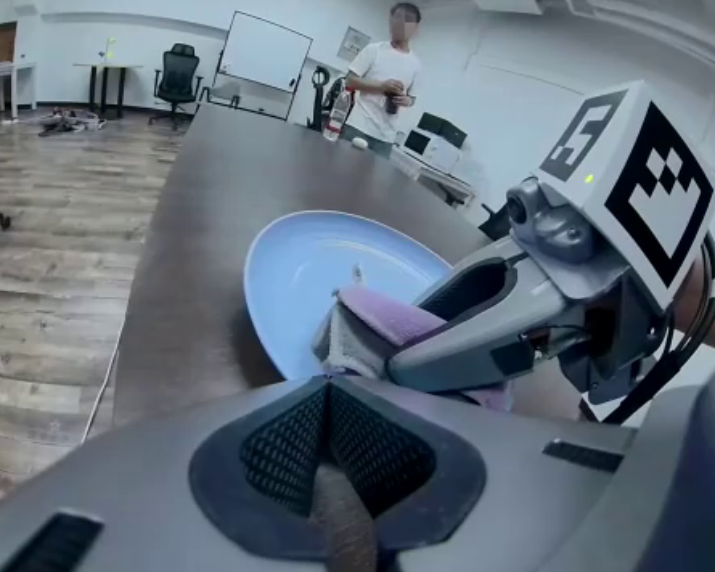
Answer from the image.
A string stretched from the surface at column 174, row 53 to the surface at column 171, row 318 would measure four thousand three hundred twenty-three millimetres.
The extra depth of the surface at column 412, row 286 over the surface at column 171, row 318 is one hundred fifty millimetres.
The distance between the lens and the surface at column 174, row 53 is one thousand eight hundred sixty-one millimetres.
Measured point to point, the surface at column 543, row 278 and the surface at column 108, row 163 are two thousand seven hundred thirty-six millimetres apart.
